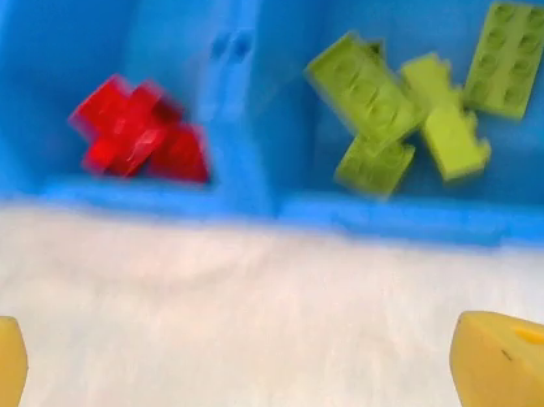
Measured from the fingertips, the blue tray at pixel <443, 217> is 15.8cm away.
